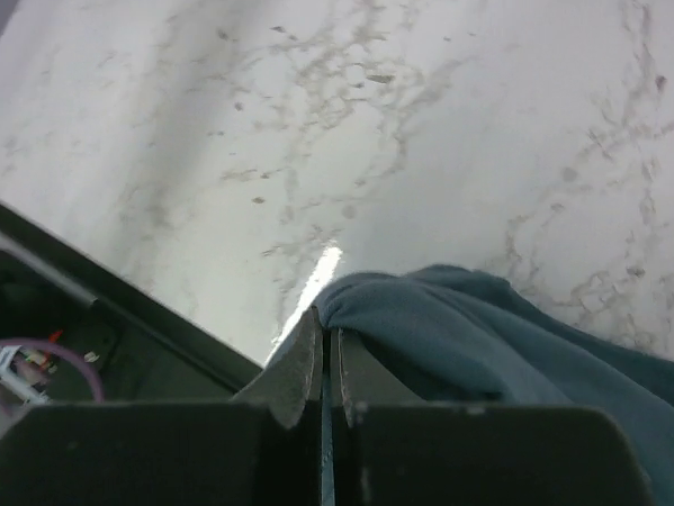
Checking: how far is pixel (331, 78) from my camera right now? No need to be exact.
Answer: About 44 centimeters.
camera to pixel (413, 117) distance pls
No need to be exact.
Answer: About 42 centimeters.
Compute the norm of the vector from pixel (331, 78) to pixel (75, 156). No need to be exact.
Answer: About 30 centimeters.
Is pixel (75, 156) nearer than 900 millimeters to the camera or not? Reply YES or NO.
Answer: YES.
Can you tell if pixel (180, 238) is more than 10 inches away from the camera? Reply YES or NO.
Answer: YES.
